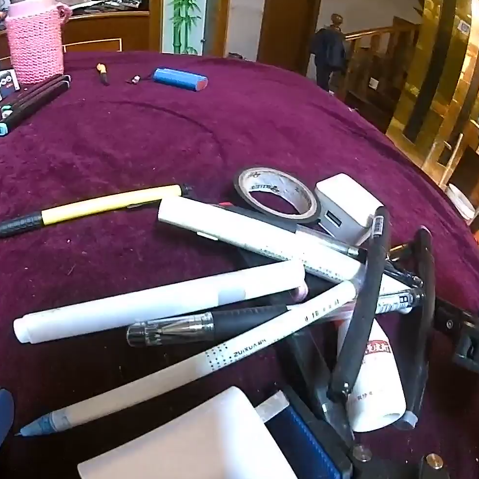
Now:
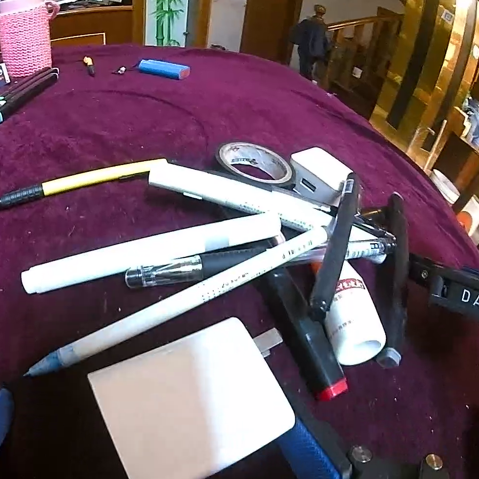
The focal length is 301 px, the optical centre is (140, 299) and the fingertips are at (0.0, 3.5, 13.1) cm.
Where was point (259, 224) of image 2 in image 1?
[281, 276]
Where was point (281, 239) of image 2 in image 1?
[304, 289]
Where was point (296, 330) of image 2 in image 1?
[311, 400]
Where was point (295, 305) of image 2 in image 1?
[312, 367]
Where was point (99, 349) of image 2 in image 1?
[95, 417]
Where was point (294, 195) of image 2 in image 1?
[319, 236]
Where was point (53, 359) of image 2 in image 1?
[44, 424]
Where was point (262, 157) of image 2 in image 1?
[284, 184]
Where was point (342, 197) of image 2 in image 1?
[370, 236]
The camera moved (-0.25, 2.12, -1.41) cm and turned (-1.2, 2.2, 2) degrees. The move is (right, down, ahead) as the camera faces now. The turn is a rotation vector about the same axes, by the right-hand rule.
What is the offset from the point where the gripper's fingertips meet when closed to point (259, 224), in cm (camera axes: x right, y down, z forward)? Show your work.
In image 1: (281, 276)
Lens distortion: too large to triangulate
Estimated depth ≈ 13.4 cm
Right of the camera ≈ 5.7 cm
Down from the camera ≈ -3.6 cm
From the fingertips = (right, down, depth) − fingertips = (5.7, -3.6, 13.4) − (0.0, 3.5, 13.1) = (5.7, -7.1, 0.3) cm
Between the fingers? no
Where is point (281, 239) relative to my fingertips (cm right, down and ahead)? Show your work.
In image 1: (304, 289)
Lens distortion: too large to triangulate
Estimated depth ≈ 14.0 cm
Right of the camera ≈ 7.3 cm
Down from the camera ≈ -3.1 cm
From the fingertips = (right, down, depth) − fingertips = (7.3, -3.1, 14.0) − (0.0, 3.5, 13.1) = (7.3, -6.6, 0.9) cm
Between the fingers? no
